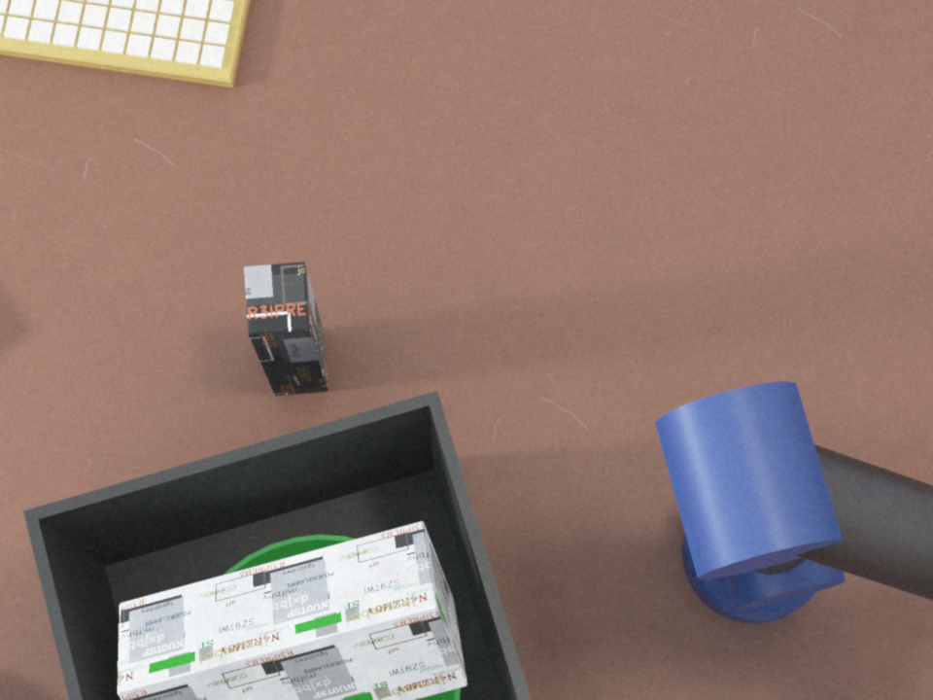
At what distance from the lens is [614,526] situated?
132.8 centimetres

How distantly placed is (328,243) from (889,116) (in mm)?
439

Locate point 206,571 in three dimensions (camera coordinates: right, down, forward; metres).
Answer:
(-0.186, 0.158, 1.315)

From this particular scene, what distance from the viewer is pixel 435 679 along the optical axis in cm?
107.9

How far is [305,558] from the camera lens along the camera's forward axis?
109.4 cm

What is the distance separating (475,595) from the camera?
1.240 m

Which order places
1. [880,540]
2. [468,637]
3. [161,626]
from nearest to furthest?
[880,540]
[161,626]
[468,637]

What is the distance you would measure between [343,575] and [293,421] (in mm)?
286

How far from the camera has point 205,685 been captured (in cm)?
105.8

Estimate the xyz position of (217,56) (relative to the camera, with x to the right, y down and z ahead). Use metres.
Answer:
(-0.189, -0.223, 1.397)

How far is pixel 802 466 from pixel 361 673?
0.992ft

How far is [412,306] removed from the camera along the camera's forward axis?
136.7 centimetres

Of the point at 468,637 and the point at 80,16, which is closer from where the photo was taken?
the point at 468,637

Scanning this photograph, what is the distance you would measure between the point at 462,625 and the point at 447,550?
0.179 feet

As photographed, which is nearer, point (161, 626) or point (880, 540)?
point (880, 540)

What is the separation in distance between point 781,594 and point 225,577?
363mm

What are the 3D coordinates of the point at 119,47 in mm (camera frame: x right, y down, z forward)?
(-264, -230, 1399)

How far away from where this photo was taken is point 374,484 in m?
1.322

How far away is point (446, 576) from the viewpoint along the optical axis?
131.5cm

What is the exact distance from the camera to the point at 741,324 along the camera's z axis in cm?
136.5

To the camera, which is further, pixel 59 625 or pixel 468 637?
pixel 468 637

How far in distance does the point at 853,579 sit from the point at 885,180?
1.002 feet

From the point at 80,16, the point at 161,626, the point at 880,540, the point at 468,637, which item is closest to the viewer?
the point at 880,540
